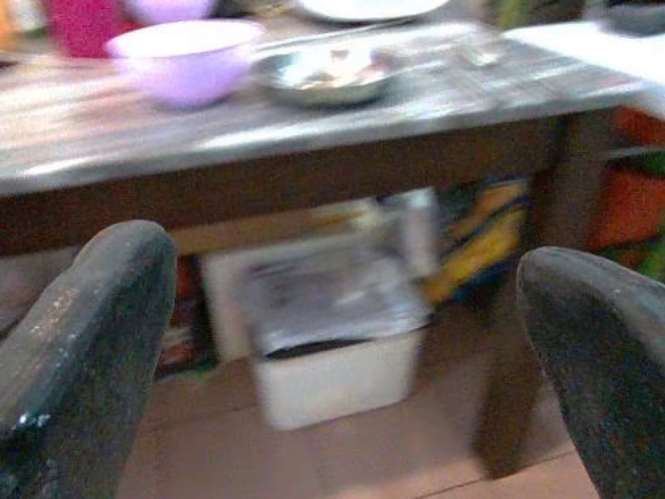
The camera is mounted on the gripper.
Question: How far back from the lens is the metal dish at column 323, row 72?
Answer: Around 576 mm.

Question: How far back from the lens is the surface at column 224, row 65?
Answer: Around 520 mm.

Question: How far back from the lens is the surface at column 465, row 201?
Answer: Around 1044 mm.

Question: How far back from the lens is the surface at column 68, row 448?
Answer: Around 61 mm.

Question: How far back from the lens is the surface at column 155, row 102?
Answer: Around 525 mm.

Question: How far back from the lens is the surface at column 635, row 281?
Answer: Around 80 mm.

